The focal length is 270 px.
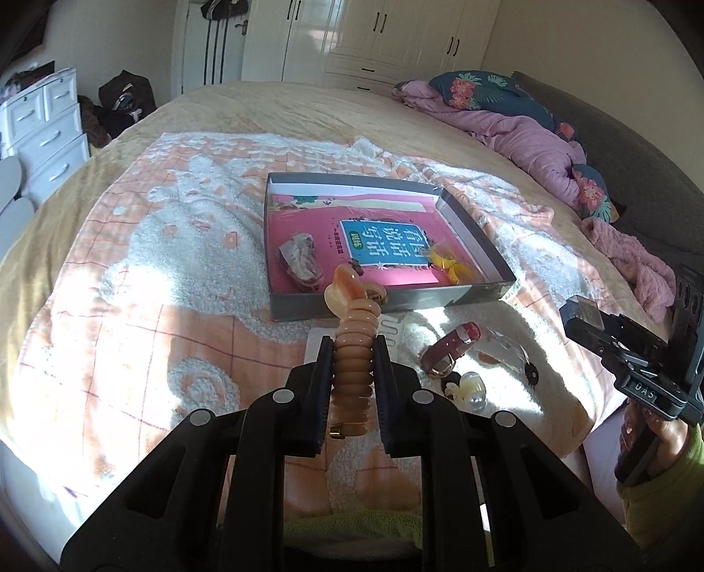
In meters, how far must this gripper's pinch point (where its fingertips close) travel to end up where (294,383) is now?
0.049

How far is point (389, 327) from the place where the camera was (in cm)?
21.0

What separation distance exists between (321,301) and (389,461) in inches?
5.78

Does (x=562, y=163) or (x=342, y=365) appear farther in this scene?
(x=562, y=163)

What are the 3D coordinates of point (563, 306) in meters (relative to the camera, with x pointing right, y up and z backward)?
(0.179, -0.022, -0.176)

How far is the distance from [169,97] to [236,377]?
3.616m

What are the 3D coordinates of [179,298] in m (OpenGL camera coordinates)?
(-0.165, -0.017, -0.222)

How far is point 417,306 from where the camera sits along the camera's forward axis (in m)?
0.281

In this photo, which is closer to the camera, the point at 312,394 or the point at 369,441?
the point at 312,394

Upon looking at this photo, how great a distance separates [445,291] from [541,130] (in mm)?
1185

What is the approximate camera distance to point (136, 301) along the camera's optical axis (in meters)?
0.208

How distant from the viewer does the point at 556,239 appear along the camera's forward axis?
0.512 metres

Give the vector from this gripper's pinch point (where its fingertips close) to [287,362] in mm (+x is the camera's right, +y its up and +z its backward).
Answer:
(-53, -34, -85)

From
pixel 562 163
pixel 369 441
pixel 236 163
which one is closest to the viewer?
pixel 369 441

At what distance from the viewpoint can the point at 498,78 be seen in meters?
0.996

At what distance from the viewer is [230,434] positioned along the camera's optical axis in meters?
0.063

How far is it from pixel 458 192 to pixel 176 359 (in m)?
0.508

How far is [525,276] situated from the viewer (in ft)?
1.200

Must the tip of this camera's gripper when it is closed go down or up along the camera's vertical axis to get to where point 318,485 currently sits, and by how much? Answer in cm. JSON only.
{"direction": "down", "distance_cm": 11.3}

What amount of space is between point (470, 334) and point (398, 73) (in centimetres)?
282.4

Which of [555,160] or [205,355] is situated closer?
[205,355]

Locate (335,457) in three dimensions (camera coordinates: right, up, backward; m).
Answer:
(-0.012, -0.132, -0.170)

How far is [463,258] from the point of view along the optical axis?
14.69 inches

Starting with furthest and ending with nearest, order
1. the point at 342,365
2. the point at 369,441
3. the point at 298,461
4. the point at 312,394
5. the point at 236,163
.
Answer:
the point at 236,163 → the point at 369,441 → the point at 298,461 → the point at 342,365 → the point at 312,394

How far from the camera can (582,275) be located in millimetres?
445

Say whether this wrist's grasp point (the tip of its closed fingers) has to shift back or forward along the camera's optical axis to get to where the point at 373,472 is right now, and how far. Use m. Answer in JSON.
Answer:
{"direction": "forward", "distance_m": 0.038}

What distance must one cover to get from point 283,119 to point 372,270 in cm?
62.4
